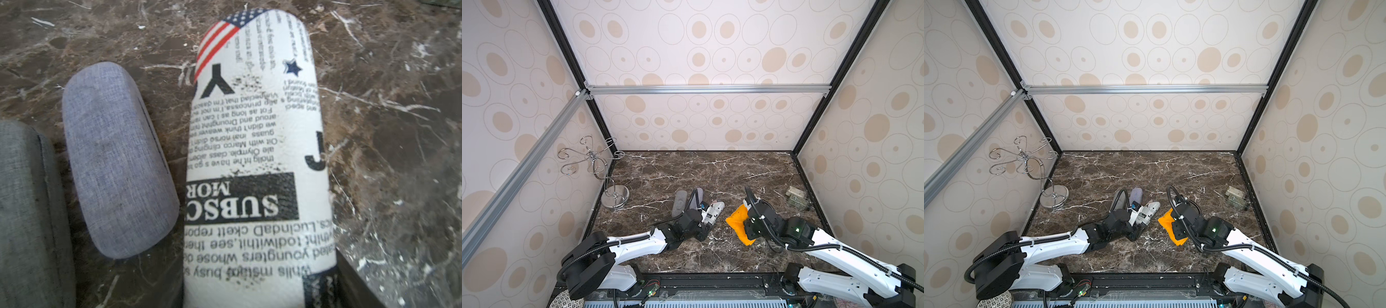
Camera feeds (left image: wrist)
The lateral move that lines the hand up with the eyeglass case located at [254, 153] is 2mm left.
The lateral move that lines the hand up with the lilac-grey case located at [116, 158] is 107mm left.
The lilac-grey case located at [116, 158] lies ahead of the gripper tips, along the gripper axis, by 61mm.
